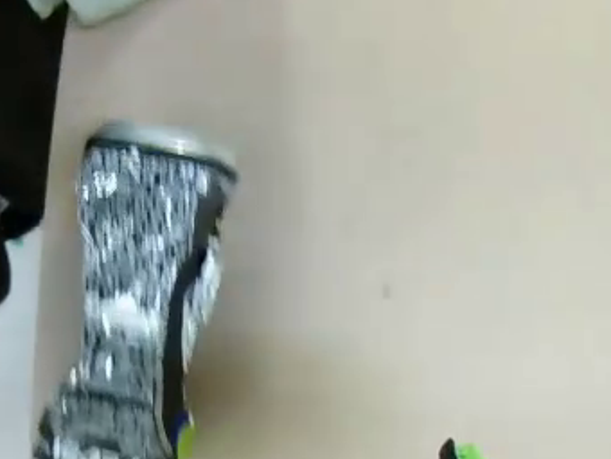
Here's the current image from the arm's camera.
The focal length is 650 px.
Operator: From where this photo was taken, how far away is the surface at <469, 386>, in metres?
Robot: Approximately 0.244 metres.
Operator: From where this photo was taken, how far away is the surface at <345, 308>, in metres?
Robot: Approximately 0.241 metres.
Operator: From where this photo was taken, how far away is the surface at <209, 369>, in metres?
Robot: Approximately 0.233 metres.
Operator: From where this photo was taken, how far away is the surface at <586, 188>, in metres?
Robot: Approximately 0.255 metres.
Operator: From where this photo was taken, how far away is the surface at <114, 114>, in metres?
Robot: Approximately 0.237 metres.
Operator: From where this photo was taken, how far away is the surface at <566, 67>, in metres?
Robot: Approximately 0.259 metres.
